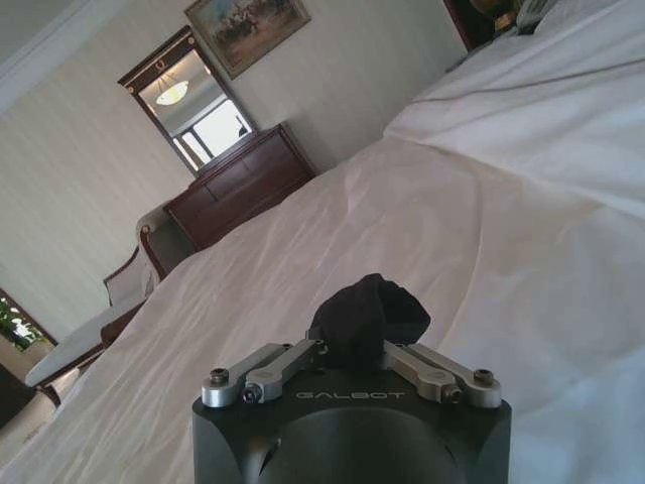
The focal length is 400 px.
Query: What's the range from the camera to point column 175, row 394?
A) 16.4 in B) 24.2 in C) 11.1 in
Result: B) 24.2 in
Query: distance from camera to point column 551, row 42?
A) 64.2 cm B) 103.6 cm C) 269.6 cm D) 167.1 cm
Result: A) 64.2 cm
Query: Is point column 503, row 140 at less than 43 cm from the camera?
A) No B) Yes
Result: A) No
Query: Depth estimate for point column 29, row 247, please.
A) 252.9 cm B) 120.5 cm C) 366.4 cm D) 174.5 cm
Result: C) 366.4 cm
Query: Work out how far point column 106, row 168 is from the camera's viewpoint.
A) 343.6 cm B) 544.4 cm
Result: A) 343.6 cm
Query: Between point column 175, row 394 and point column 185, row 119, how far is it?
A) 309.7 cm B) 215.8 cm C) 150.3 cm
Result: A) 309.7 cm
